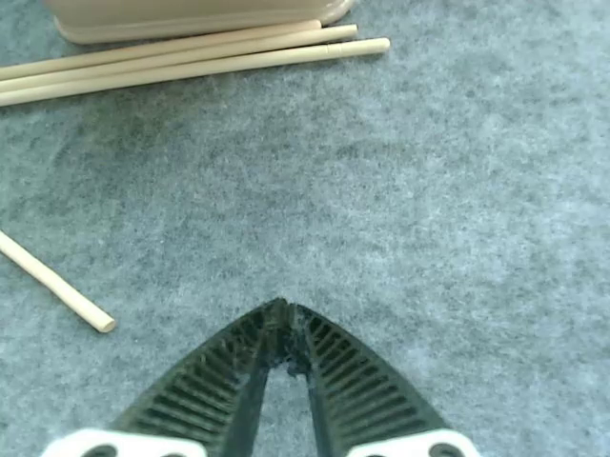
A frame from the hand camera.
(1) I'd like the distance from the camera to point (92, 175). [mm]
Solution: The camera is 179 mm from point (92, 175).
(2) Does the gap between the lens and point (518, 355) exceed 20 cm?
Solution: no
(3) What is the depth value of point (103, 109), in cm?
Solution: 18.9 cm or so.
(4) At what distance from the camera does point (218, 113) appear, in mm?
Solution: Roughly 181 mm from the viewpoint.
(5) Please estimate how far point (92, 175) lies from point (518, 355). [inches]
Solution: approx 6.8 in
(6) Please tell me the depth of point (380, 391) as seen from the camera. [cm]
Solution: Point (380, 391) sits about 9.1 cm away.
